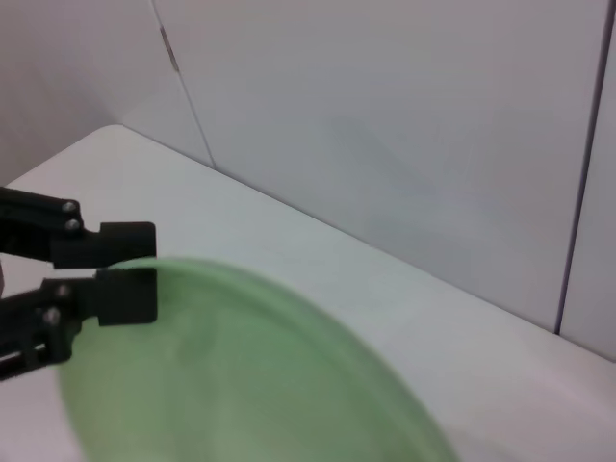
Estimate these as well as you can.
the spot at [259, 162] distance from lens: 0.578 metres
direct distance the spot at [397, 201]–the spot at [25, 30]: 0.628 metres
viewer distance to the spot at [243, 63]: 0.491 metres
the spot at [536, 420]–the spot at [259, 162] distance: 0.339 metres
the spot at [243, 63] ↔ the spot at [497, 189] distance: 0.239 metres
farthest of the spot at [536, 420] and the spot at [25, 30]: the spot at [25, 30]
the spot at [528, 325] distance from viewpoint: 0.436 metres
